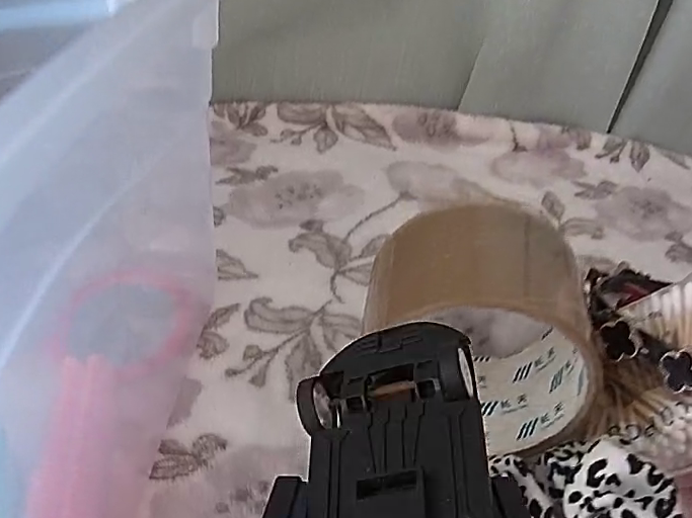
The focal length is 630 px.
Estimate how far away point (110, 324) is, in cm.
17.1
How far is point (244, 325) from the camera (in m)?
0.277
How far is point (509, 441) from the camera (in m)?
0.234
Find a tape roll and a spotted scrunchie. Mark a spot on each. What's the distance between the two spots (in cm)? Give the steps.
Tape roll: pixel (490, 272), depth: about 19.0 cm
Spotted scrunchie: pixel (608, 491), depth: about 18.7 cm
Gap across the image: about 7.9 cm
Depth gap = 19.0 - 18.7 = 0.3 cm
Straight-line distance = sqrt(gap across the image^2 + depth gap^2) = sqrt(7.9^2 + 0.3^2) = 7.9 cm
